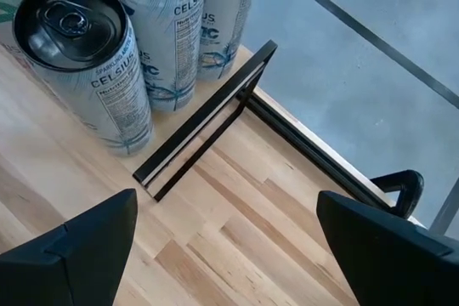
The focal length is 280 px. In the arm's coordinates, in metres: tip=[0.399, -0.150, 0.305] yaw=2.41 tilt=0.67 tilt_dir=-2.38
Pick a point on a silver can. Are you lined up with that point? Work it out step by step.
Silver can: at (224, 12)
Going straight down, the gripper lands at: (204, 229)
Offset right in the picture: about 0.005 m
Offset up in the picture: about 0.148 m
Picture right, in the arm's axes = (cos(yaw), sin(yaw)) = (cos(2.41), sin(2.41)) = (-0.744, 0.668)
Picture up, in the arm's axes = (-sin(yaw), cos(yaw)) = (-0.668, -0.744)
Move = offset right * picture right + offset up * picture up = 0.005 * (-0.744, 0.668) + 0.148 * (-0.668, -0.744) = (-0.103, -0.107) m
Target = tip + move = (0.399, -0.150) + (-0.103, -0.107) = (0.296, -0.257) m
Distance to move = sqrt((-0.103)^2 + (-0.107)^2) = 0.149 m
Lined up (within 0.02 m)? 0.149 >= 0.02, so no
